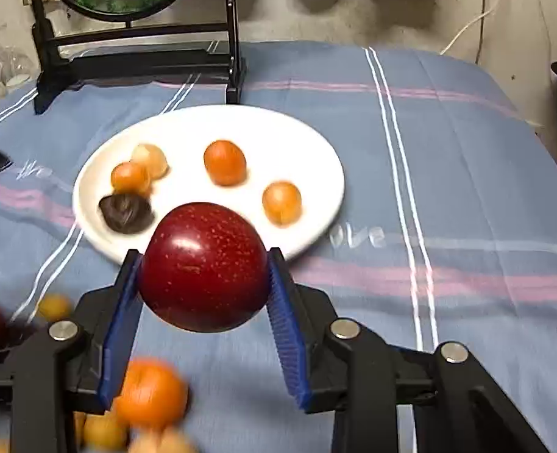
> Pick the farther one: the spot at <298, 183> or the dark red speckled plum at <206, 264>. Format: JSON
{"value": "spot at <298, 183>"}
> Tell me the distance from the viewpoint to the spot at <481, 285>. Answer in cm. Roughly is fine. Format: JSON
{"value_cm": 27}
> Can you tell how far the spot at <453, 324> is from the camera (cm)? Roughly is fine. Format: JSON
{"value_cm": 25}
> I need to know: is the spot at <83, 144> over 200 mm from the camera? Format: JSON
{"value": true}
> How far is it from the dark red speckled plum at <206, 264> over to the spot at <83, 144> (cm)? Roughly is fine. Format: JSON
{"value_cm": 41}
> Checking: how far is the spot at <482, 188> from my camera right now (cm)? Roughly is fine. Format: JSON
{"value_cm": 35}
